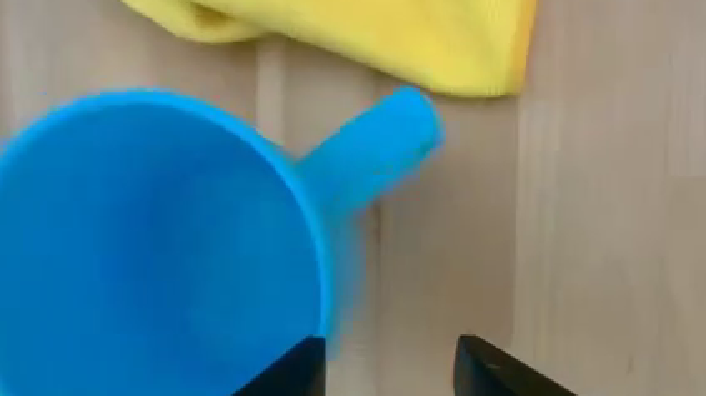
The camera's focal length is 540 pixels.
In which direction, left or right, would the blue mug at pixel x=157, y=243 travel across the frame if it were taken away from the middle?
left

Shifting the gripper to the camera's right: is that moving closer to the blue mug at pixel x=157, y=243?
no

